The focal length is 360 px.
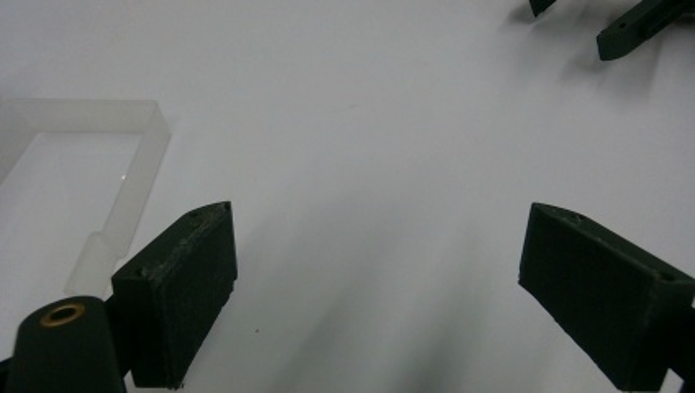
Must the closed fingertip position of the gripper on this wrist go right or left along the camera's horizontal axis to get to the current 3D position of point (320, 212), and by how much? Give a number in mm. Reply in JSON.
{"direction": "left", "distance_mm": 22}

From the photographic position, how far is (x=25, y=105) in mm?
196

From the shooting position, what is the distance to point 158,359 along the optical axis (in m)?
0.066

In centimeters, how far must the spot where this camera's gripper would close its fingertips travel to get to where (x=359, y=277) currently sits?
4.1

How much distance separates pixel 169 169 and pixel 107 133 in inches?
1.89

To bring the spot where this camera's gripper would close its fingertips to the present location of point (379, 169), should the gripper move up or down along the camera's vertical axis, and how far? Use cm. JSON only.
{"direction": "up", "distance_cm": 2.1}

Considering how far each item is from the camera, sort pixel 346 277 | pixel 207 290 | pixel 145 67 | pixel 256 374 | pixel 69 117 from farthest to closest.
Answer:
1. pixel 145 67
2. pixel 69 117
3. pixel 346 277
4. pixel 256 374
5. pixel 207 290

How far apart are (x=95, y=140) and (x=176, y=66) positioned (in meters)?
0.070

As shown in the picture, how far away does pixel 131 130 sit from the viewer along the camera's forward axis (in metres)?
0.191

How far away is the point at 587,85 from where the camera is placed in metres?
0.225

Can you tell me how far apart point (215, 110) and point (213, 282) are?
145 mm

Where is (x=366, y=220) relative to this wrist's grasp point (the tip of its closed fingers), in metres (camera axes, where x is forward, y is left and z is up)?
(0.048, 0.001, -0.003)

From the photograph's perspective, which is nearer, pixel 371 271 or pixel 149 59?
pixel 371 271

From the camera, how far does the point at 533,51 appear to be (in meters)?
0.247

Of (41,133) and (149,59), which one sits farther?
(149,59)

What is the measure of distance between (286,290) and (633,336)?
10.9 centimetres

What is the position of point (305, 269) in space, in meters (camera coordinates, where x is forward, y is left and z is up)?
(0.147, 0.017, -0.030)

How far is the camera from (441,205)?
168 mm

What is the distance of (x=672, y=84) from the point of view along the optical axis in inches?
8.92

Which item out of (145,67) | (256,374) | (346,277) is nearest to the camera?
(256,374)

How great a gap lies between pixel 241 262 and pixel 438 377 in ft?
0.287

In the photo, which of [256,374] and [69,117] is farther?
[69,117]

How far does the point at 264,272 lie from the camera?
146mm

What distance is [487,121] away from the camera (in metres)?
0.202

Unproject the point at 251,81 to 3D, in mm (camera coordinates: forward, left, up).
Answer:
(219, 59, 72)

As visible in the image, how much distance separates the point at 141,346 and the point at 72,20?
0.296 m

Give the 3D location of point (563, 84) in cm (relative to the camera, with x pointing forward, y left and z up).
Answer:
(22.6, -13.8, 7.2)
